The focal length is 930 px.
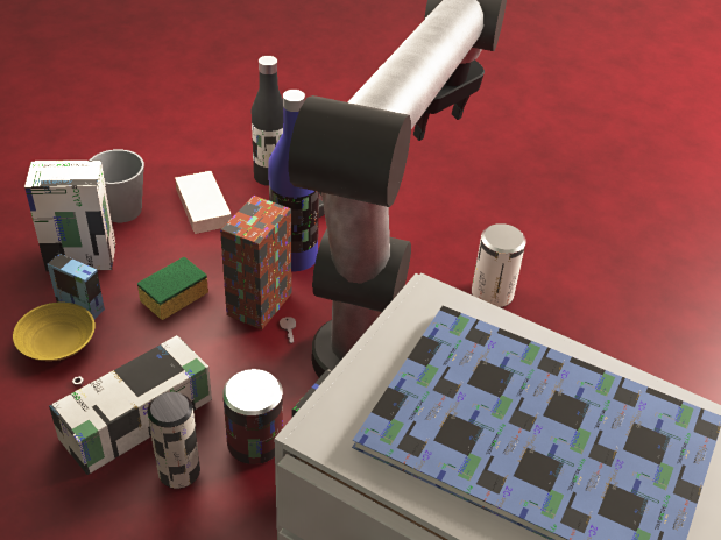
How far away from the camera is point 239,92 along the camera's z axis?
1.845 m

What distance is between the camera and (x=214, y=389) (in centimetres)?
129.4

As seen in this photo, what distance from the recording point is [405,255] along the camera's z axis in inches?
47.20

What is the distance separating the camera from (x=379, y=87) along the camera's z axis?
104.1 cm

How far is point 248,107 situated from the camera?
1.808m

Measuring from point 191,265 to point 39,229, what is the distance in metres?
0.231

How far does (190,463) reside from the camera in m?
1.147

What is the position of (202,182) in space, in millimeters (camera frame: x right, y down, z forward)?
(-270, -150, 1587)

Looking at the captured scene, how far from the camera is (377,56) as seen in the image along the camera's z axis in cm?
197.2

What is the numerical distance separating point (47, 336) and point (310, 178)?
0.584 m

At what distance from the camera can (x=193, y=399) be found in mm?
1250

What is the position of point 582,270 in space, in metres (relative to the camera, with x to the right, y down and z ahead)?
(0.361, 0.001, 1.510)

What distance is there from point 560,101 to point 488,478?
1363 mm

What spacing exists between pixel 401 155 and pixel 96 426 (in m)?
0.516

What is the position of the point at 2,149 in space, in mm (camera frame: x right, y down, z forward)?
(-643, -217, 1673)

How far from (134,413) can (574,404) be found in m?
0.664

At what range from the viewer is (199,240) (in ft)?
4.984

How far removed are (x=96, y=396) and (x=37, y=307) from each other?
239 mm
